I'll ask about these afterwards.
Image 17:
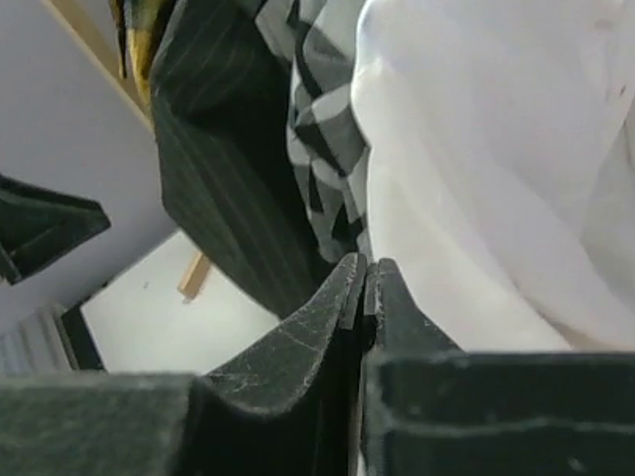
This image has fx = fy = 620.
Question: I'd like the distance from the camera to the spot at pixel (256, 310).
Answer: 0.767 m.

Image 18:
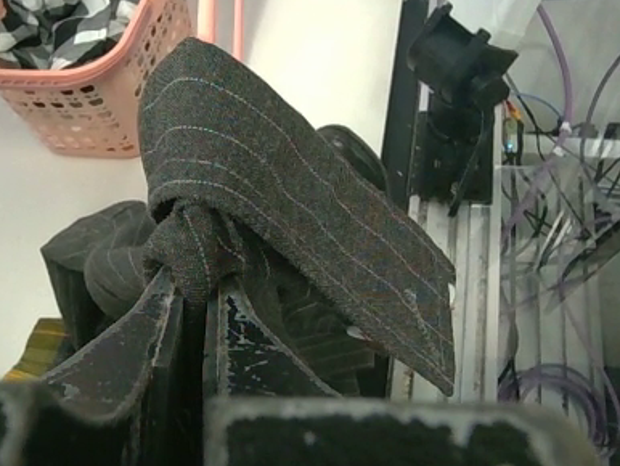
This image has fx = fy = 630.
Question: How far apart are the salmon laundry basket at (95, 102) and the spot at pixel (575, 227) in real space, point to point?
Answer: 0.921 m.

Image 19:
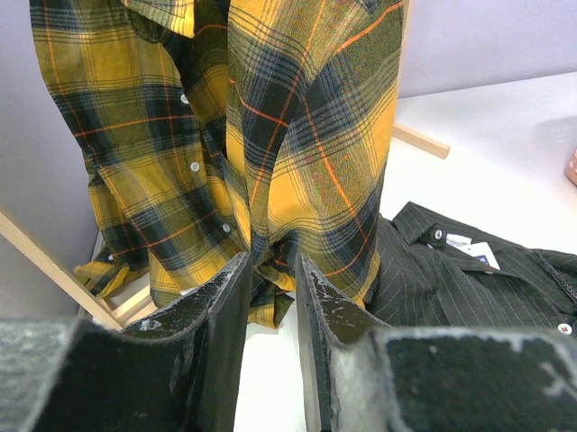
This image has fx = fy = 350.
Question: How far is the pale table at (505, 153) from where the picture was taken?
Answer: 0.641 m.

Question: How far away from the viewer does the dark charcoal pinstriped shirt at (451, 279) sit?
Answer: 0.376 m.

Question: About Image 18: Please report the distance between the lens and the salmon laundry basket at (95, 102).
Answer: 0.616 m.

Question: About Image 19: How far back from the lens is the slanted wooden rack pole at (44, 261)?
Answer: 0.324 m.

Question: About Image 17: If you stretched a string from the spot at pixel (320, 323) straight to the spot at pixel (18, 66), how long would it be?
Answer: 0.763 m.

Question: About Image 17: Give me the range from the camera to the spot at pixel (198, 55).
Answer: 0.357 m.

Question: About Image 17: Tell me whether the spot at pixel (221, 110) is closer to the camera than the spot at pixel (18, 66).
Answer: Yes.

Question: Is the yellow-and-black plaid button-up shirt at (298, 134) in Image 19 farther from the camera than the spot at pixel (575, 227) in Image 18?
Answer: No.

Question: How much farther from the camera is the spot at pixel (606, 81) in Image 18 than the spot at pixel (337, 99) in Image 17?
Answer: 0.658 m.

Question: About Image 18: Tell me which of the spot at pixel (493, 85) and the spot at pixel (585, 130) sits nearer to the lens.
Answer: The spot at pixel (493, 85).

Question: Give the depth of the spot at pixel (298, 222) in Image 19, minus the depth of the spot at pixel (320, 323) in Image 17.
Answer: 0.152 m.

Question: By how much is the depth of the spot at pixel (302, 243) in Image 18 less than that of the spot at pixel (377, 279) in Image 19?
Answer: 0.210 m.

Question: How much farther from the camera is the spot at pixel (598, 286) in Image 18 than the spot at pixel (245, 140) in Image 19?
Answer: 0.892 m.

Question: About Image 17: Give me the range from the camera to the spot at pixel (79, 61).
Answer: 0.777 m.

